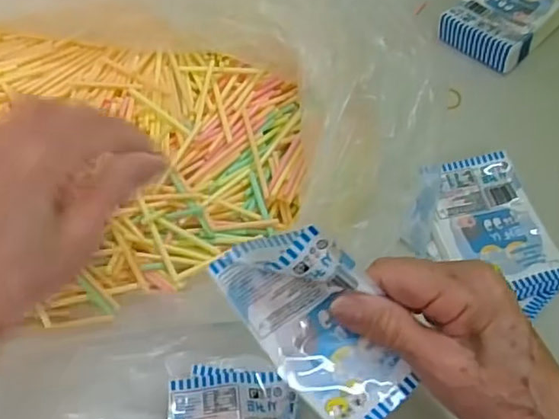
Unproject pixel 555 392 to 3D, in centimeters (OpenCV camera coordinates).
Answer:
(11.4, 7.6, 24.8)

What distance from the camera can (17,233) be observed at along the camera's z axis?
239mm

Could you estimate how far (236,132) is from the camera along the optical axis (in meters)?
0.423

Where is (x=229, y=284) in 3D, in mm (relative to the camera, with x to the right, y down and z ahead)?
(-23, 34, 276)

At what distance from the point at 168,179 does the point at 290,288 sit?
6.34 inches

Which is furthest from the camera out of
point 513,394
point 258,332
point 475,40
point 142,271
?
point 475,40

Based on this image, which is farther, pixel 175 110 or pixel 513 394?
pixel 175 110

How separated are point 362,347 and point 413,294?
0.037m

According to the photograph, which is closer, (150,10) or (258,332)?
(258,332)

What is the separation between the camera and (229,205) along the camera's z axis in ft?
1.320

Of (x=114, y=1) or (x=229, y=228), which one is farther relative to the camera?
(x=114, y=1)

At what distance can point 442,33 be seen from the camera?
20.24 inches

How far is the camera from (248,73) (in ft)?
1.465

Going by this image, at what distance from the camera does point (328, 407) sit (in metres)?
0.269

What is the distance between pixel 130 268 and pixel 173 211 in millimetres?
48

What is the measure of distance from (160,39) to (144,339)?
0.744 ft

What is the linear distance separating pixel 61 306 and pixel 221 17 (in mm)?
229

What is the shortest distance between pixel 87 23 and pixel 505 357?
363mm

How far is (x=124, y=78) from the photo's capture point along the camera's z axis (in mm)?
436

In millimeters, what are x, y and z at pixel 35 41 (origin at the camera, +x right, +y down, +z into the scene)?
(-182, -125, 453)

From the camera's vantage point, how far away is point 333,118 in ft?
1.182

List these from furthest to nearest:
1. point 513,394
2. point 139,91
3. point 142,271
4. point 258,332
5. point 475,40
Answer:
point 475,40, point 139,91, point 142,271, point 258,332, point 513,394

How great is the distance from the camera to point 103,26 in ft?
1.467
